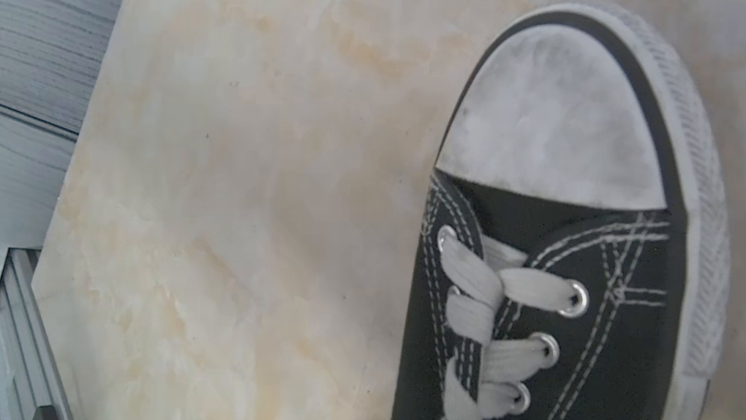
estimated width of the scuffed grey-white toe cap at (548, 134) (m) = 0.052
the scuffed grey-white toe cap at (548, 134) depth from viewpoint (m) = 0.125
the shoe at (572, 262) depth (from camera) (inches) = 4.7
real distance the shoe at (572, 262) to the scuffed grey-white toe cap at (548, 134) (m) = 0.031
